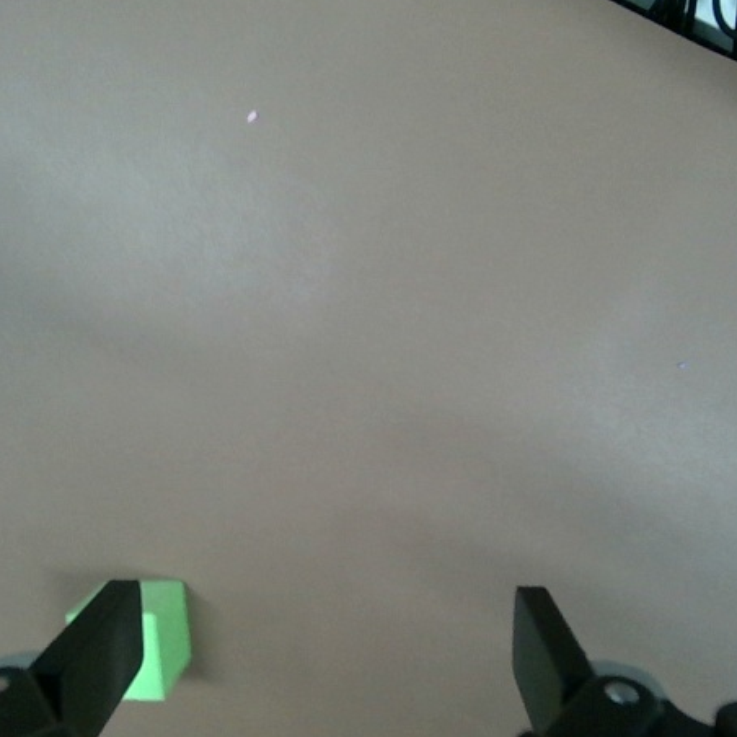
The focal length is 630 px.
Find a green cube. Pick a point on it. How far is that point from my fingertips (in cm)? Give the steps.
Where the fingertips would meet: pixel (329, 619), depth ≈ 16.4 cm
Green cube: pixel (165, 617), depth ≈ 43.9 cm
Ahead = object depth - fingertip depth = 43.9 - 16.4 = 27.5 cm
Right of the fingertips ≈ -13.1 cm
Down from the fingertips ≈ 10.3 cm
Distance = √(ahead² + right² + down²) = √(27.5² + (-13.1)² + 10.3²) = 32.2 cm
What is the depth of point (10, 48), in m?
0.449
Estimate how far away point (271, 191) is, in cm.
45.6
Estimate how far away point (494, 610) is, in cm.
47.9
